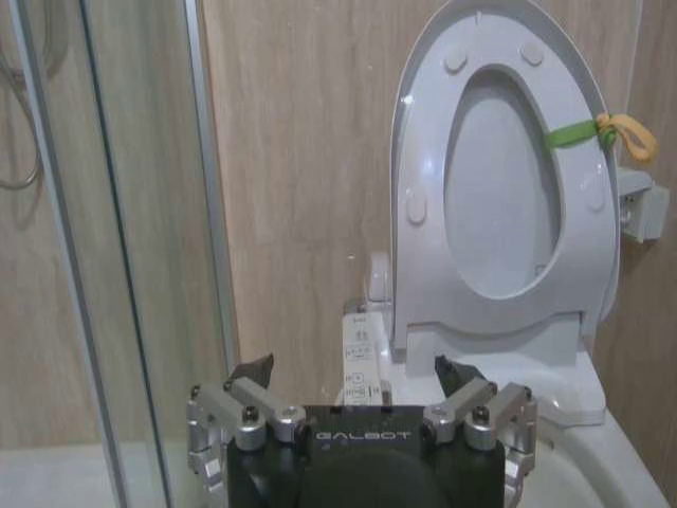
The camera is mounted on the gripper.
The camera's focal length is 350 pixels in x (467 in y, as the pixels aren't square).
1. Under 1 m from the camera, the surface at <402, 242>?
yes
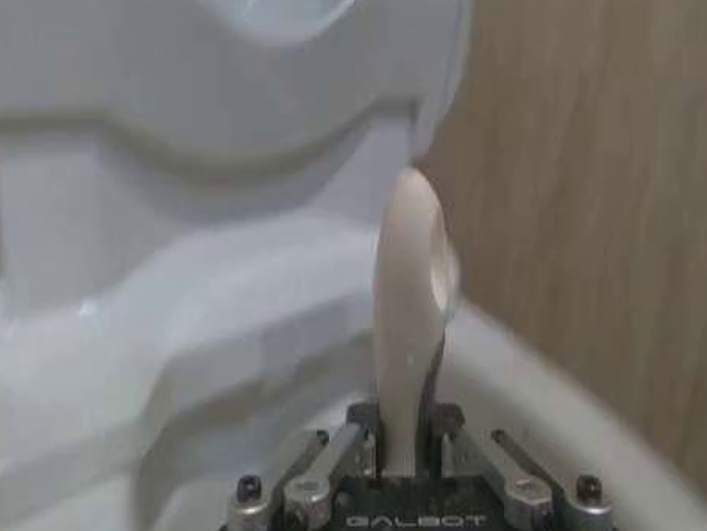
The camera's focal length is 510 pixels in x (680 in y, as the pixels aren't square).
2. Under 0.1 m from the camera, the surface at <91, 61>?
no
